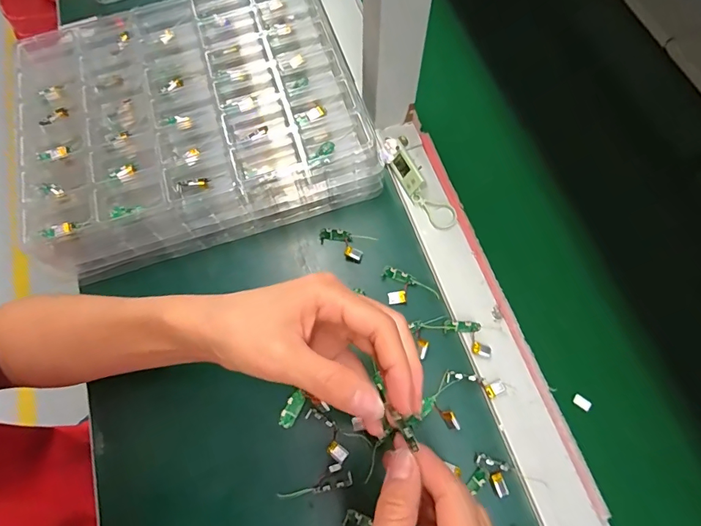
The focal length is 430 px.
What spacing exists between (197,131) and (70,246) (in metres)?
0.142

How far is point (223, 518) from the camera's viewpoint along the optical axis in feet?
1.019

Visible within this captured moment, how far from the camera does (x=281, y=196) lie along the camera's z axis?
36.3 centimetres

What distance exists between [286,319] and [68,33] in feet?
1.366

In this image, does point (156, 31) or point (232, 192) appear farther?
point (156, 31)

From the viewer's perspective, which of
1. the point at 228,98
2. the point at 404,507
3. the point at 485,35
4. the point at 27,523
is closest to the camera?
the point at 404,507

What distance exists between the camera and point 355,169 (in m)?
0.363

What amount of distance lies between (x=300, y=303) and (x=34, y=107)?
347mm

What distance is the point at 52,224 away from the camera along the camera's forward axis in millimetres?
359

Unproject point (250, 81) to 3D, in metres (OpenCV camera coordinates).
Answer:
(-0.092, -0.167, 0.392)

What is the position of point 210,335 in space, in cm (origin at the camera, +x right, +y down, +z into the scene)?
(-7.5, 3.9, 22.7)

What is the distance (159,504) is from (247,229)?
0.745ft

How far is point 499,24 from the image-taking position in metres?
0.813

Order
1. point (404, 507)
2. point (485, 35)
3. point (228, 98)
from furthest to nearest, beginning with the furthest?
point (485, 35)
point (228, 98)
point (404, 507)

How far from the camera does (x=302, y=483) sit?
31.3cm

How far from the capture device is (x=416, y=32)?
33.4 cm

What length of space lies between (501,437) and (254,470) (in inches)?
7.35

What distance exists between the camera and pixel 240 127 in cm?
39.0

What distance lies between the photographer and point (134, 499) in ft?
1.037

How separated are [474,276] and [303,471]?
209mm

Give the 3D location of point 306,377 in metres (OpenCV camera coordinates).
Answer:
(-0.022, 0.056, 0.209)

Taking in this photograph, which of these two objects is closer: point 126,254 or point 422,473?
point 422,473

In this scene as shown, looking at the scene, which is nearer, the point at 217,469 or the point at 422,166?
the point at 217,469
